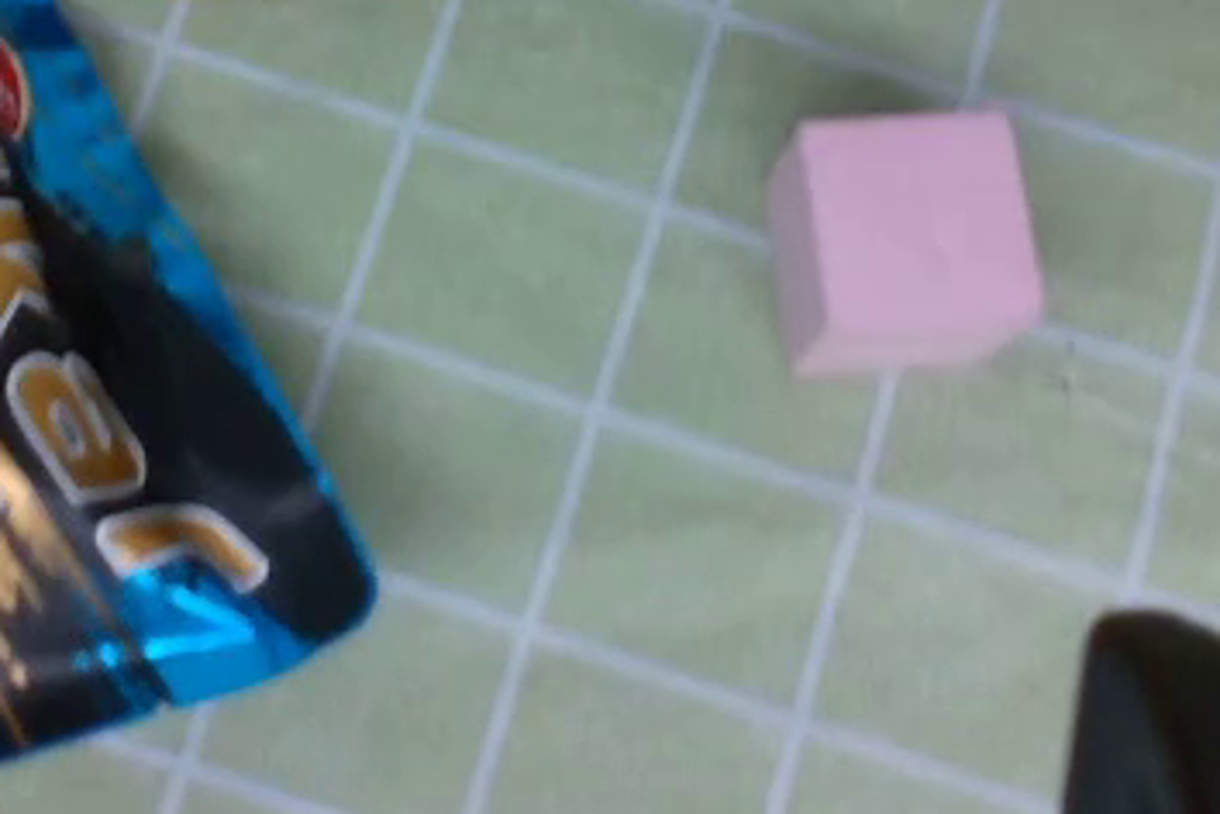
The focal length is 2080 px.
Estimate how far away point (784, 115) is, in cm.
39.6
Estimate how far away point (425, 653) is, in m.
0.365
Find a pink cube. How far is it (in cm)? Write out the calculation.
Location: (901, 239)
Endpoints: (770, 250), (1035, 232)
Span in the image = √((1035 - 770)² + (250 - 232)²) = 266 px
Physical span ≈ 4.7 cm
Depth = focal length × physical span / span in the image = 2080 × 4.7 / 266 = 36.8 cm
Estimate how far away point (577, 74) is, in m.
0.397
